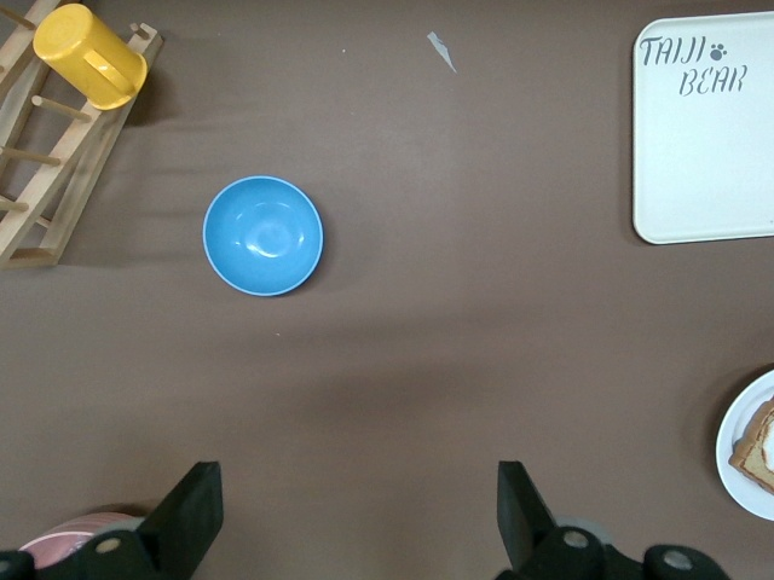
How far past the fingertips, in the pointing direction, is the blue bowl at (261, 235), in m? Just the number. 0.411
sideways and vertical correction to aim the gripper at the blue bowl, in m? 0.146 left, 0.100 up
